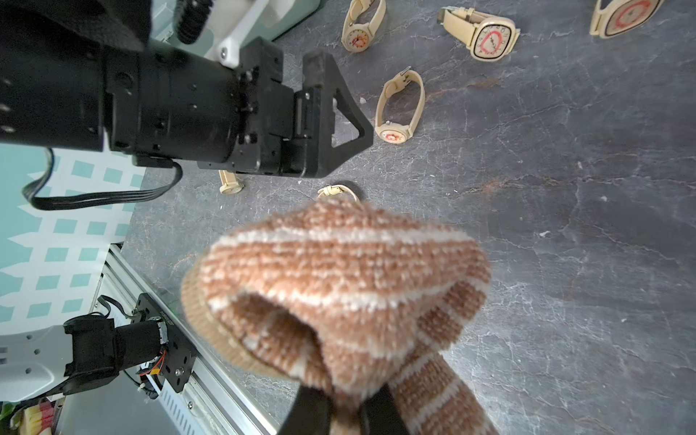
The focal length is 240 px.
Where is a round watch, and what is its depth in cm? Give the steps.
Location: (392, 132)
Endpoints: (379, 98), (422, 111)
Apparent size = sqrt((422 - 379)^2 + (111 - 98)^2) = 45 px
Physical size ≈ 4.6 cm
Distance = focal length * physical size / apparent size = 240 * 4.6 / 45 = 24.5 cm
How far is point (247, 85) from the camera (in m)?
0.144
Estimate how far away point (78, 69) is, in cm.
10.3
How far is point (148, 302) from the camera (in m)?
0.457
